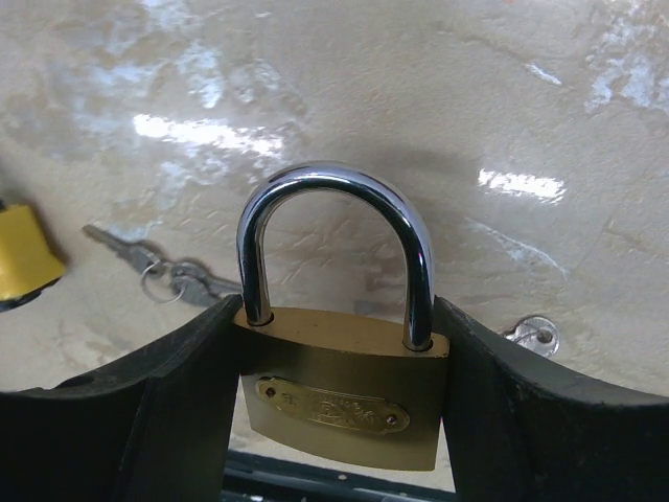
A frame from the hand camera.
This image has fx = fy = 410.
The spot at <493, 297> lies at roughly 17 cm from the camera.
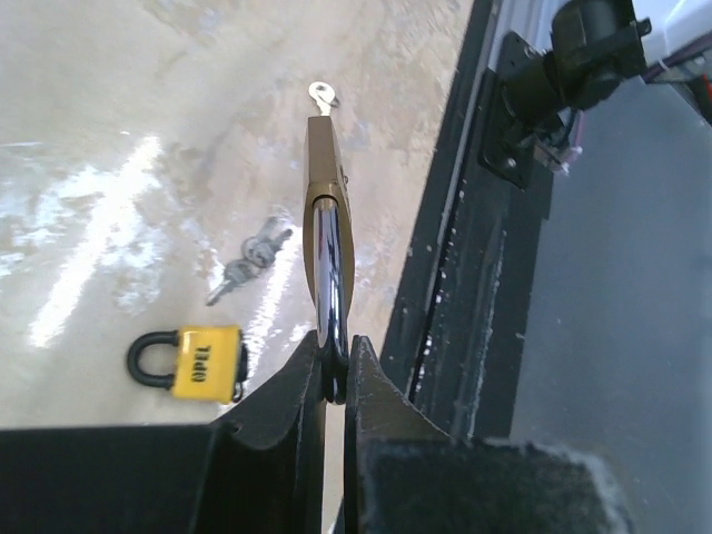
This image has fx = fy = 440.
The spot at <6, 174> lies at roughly 25 cm from the camera.
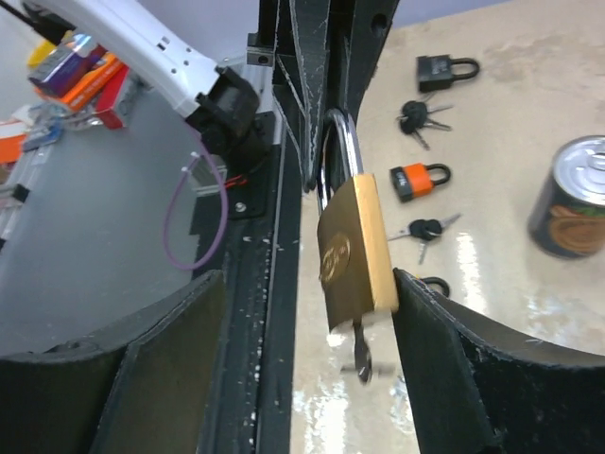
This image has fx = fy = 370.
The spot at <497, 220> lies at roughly 42 cm from the camera.
